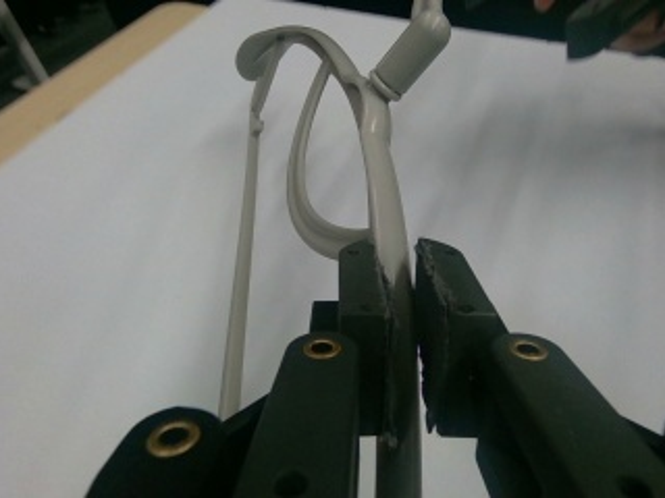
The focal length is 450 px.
In this image, the depth of the surface at (100, 416) is roughly 23.9 cm.
Relative to the camera, the surface at (244, 96) is deeper than the surface at (591, 175) by 8.9 cm.
The distance from the surface at (244, 96) to the surface at (431, 291) is 37.9 cm.
Of the pair the surface at (69, 69) and the surface at (566, 291), the one farther out is the surface at (69, 69).
From where the picture was taken, the surface at (119, 287) is about 29.0 cm away.
From where the picture was taken, the surface at (431, 291) is about 8.4 cm away.
